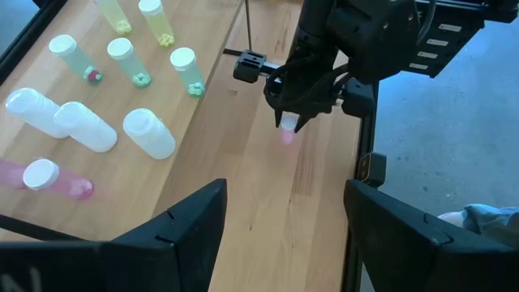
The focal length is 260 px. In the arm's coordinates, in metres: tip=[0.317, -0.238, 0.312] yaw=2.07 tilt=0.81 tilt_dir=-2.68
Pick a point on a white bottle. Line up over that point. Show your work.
White bottle: pixel (83, 125)
Going straight down, the gripper lands at: (263, 255)
Offset right in the picture ≈ -0.189 m
Offset up in the picture ≈ 0.109 m
Picture right, in the arm's axes = (cos(yaw), sin(yaw)) = (cos(2.07), sin(2.07)) = (-0.479, 0.878)
Picture up, in the arm's axes = (-sin(yaw), cos(yaw)) = (-0.878, -0.479)
Move = offset right × picture right + offset up × picture up = -0.189 × (-0.479, 0.878) + 0.109 × (-0.878, -0.479) = (-0.005, -0.218) m
Goal = tip + move = (0.317, -0.238) + (-0.005, -0.218) = (0.312, -0.456) m
Length of the move = √((-0.005)² + (-0.218)²) = 0.218 m
Lined up to begin with (within 0.02 m)? 0.218 ≥ 0.02, so no
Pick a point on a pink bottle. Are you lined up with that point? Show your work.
Pink bottle: pixel (45, 177)
Going straight down, the gripper lands at: (263, 255)
Offset right in the picture ≈ -0.200 m
Offset up in the picture ≈ 0.049 m
Picture right, in the arm's axes = (cos(yaw), sin(yaw)) = (cos(2.07), sin(2.07)) = (-0.479, 0.878)
Picture up, in the arm's axes = (-sin(yaw), cos(yaw)) = (-0.878, -0.479)
Move = offset right × picture right + offset up × picture up = -0.200 × (-0.479, 0.878) + 0.049 × (-0.878, -0.479) = (0.053, -0.199) m
Goal = tip + move = (0.317, -0.238) + (0.053, -0.199) = (0.370, -0.437) m
Length of the move = √(0.053² + (-0.199)²) = 0.206 m
Lined up (within 0.02 m)? 0.206 ≥ 0.02, so no
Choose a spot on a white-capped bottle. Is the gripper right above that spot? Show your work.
White-capped bottle: pixel (144, 128)
Going straight down, the gripper lands at: (263, 255)
Offset right in the picture ≈ -0.118 m
Offset up in the picture ≈ 0.096 m
Picture right, in the arm's axes = (cos(yaw), sin(yaw)) = (cos(2.07), sin(2.07)) = (-0.479, 0.878)
Picture up, in the arm's axes = (-sin(yaw), cos(yaw)) = (-0.878, -0.479)
Move = offset right × picture right + offset up × picture up = -0.118 × (-0.479, 0.878) + 0.096 × (-0.878, -0.479) = (-0.028, -0.150) m
Goal = tip + move = (0.317, -0.238) + (-0.028, -0.150) = (0.289, -0.388) m
Length of the move = √((-0.028)² + (-0.150)²) = 0.153 m
Lined up (within 0.02 m)? 0.153 ≥ 0.02, so no
